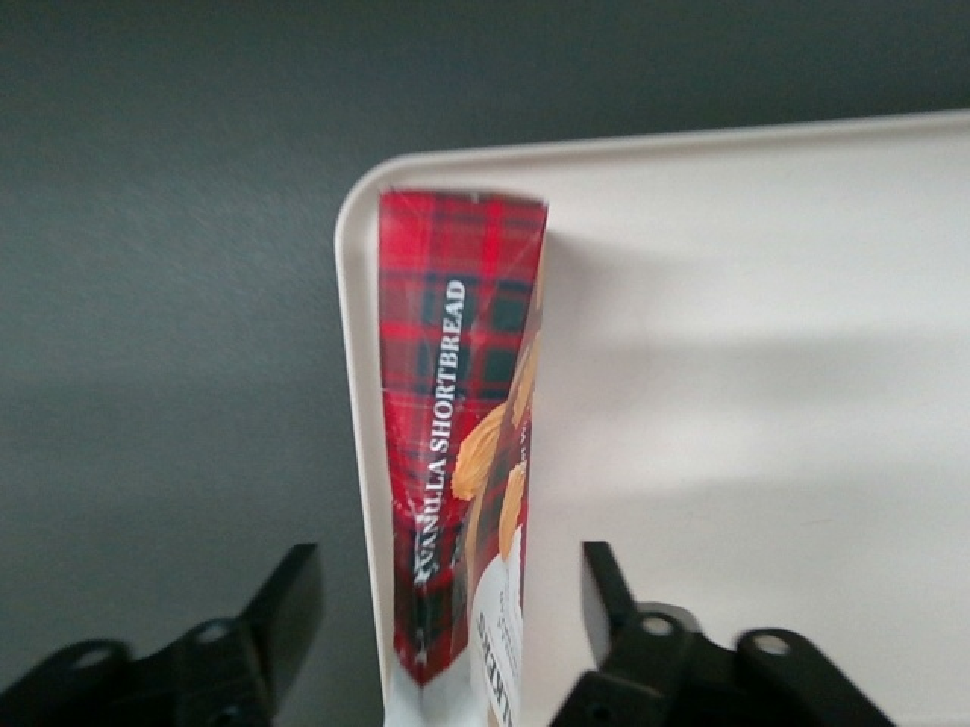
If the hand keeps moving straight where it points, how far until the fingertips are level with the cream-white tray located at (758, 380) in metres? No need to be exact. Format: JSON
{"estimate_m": 0.08}
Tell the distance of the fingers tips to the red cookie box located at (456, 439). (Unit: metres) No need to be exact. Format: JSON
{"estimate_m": 0.04}
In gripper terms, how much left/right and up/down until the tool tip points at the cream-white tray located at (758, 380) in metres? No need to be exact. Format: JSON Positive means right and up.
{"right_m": 0.12, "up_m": 0.04}
